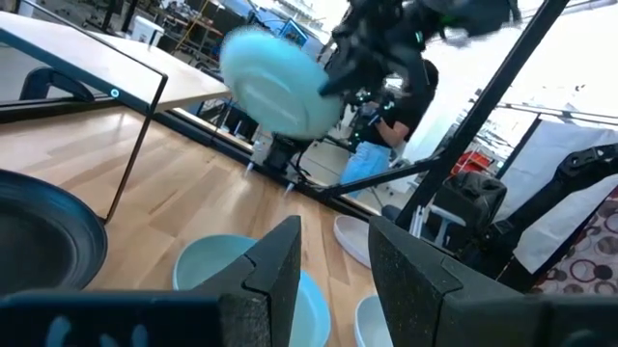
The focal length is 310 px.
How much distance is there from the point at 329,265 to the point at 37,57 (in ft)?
1.502

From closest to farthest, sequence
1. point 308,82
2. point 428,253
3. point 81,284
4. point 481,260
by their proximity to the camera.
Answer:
point 428,253 < point 81,284 < point 308,82 < point 481,260

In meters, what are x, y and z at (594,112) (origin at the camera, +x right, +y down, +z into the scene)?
(2.587, -0.585, 2.824)

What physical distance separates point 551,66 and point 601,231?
2640mm

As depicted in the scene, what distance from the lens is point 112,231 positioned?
344 millimetres

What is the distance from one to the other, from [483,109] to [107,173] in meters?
0.751

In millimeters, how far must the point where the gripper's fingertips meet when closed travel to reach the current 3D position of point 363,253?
521

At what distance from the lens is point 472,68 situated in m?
3.792

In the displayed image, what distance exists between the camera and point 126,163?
486 millimetres

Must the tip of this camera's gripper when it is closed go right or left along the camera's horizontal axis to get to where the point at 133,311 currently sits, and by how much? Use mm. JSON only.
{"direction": "left", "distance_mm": 30}

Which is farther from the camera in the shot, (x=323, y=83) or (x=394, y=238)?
(x=323, y=83)

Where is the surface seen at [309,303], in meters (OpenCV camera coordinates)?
(-0.002, 0.163, 0.400)

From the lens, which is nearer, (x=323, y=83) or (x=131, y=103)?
(x=131, y=103)

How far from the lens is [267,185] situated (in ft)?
2.340

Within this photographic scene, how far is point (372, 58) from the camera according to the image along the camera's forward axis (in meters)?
0.374

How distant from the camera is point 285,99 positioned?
422mm

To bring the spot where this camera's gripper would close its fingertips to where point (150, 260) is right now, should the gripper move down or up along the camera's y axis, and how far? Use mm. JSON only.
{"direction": "down", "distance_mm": 73}

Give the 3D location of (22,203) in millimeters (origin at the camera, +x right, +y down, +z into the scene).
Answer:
(-278, 27, 298)

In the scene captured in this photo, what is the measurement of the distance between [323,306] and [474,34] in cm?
35.7

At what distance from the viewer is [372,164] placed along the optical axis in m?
2.164

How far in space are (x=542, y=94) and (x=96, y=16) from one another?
5.666 m

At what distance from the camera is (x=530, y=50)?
0.663 meters

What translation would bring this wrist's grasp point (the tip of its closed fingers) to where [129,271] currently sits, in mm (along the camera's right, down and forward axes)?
(-191, 76, 200)

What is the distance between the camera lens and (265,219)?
1.827ft

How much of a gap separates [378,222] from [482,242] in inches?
36.54

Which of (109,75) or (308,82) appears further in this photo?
(308,82)

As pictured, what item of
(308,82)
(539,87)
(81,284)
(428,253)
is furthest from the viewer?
(539,87)
